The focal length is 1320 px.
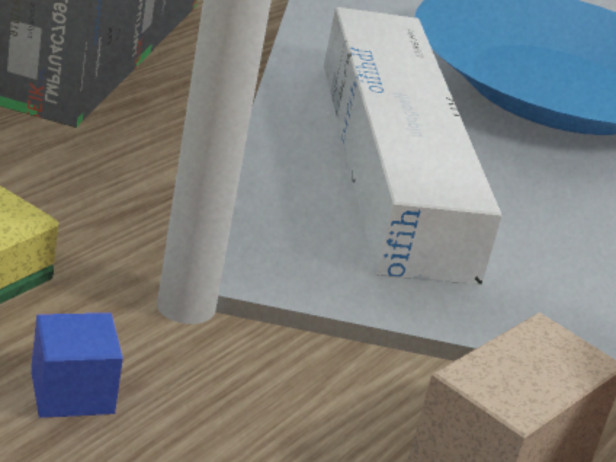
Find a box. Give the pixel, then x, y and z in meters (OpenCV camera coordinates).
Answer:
(408, 151), at (0.041, -0.032, 0.539)

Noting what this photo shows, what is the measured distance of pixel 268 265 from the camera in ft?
1.678

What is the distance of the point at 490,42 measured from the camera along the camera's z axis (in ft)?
2.413

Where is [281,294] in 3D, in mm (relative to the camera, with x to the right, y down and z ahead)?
(-10, 23, 496)

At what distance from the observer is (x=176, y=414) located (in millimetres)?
440

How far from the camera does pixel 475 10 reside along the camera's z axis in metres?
0.744

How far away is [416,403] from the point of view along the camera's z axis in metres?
0.467

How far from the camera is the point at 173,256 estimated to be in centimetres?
47.2

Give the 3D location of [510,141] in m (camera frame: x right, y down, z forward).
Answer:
(0.099, -0.044, 0.644)

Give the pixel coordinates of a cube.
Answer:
[76,365]

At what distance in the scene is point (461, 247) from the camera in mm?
515

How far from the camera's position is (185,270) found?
1.548 ft
